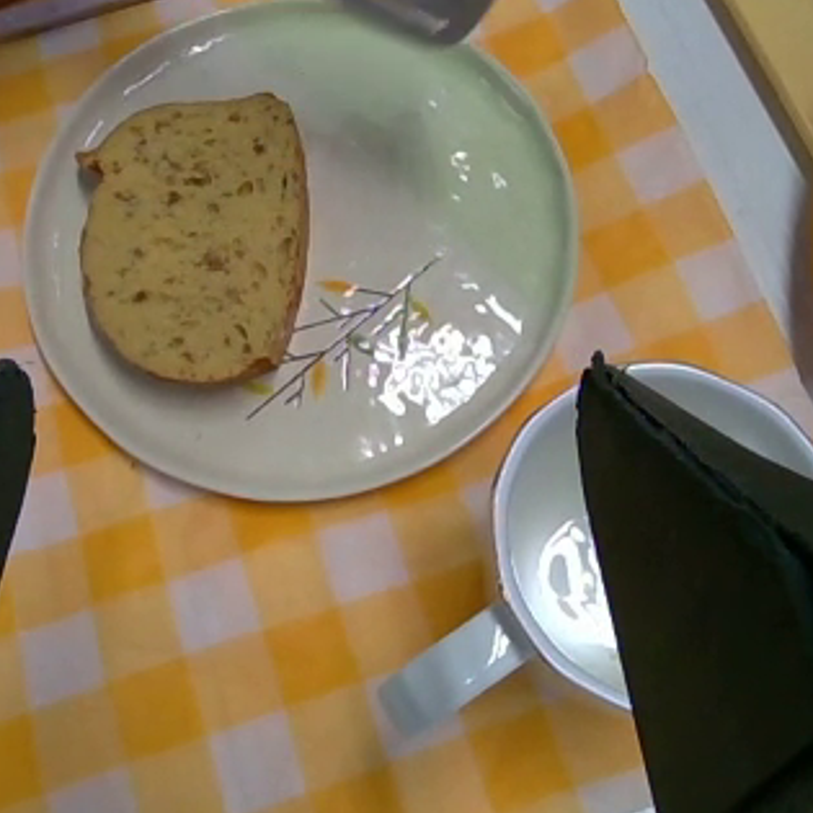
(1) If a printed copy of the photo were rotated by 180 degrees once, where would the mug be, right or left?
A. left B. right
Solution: A
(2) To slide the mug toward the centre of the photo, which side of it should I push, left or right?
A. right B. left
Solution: A
